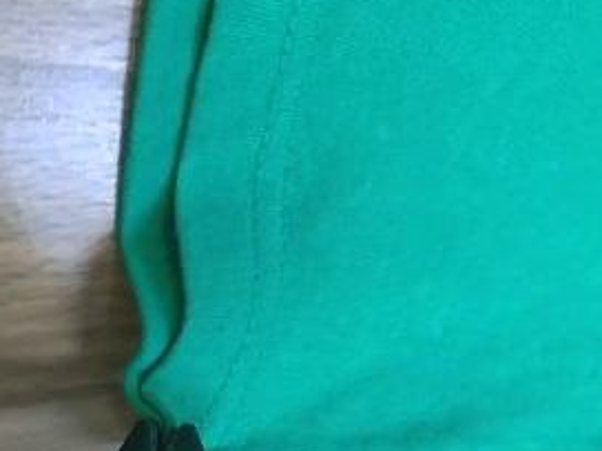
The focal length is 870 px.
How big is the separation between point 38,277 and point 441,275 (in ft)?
0.279

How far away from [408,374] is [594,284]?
5.5 cm

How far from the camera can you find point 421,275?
7.08 inches

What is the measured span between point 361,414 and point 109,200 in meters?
0.084

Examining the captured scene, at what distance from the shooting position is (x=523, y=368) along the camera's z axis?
8.57 inches

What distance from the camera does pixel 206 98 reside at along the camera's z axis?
0.138 meters

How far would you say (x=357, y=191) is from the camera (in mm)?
161

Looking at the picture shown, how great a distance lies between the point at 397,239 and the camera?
172 mm

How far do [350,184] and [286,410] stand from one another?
5.0 cm

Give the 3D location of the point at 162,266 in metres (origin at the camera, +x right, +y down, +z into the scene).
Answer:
(-0.024, 0.007, 0.148)

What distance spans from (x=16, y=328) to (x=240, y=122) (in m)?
0.050

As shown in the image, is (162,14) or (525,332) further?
(525,332)

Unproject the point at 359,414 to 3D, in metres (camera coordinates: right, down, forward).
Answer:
(0.013, 0.042, 0.192)

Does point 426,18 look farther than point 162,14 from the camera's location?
Yes

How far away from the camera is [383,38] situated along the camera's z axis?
15.0 centimetres

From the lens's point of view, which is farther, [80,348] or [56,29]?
[80,348]

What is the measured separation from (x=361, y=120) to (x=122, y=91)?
4.5 centimetres

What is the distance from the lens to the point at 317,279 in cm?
16.4

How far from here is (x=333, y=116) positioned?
152mm

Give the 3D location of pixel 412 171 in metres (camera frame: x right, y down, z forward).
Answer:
(0.020, -0.010, 0.167)

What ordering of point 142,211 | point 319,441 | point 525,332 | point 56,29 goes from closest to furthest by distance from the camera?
1. point 56,29
2. point 142,211
3. point 319,441
4. point 525,332

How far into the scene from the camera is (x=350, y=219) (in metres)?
0.163

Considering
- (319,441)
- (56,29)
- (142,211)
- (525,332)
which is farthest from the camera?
(525,332)
